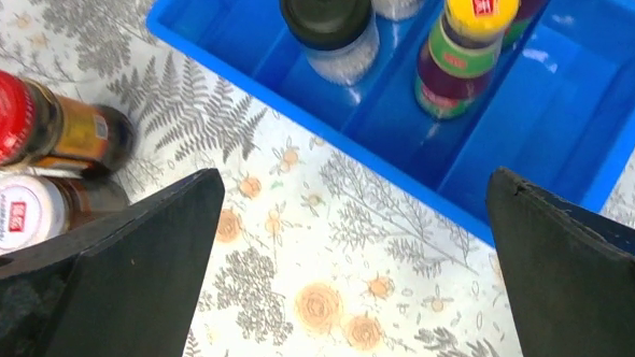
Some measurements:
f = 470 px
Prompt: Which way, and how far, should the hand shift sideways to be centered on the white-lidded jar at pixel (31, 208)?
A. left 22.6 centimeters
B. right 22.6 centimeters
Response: A

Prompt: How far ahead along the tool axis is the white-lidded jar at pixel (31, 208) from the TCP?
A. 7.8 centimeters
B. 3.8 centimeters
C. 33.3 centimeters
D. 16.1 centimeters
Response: A

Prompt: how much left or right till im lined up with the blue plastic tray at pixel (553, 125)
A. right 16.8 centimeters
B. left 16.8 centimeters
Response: A

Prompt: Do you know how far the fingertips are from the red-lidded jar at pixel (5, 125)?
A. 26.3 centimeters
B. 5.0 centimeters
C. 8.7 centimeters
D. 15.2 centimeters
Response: A

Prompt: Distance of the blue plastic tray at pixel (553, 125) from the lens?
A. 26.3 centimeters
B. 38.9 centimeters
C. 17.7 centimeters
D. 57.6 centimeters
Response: B

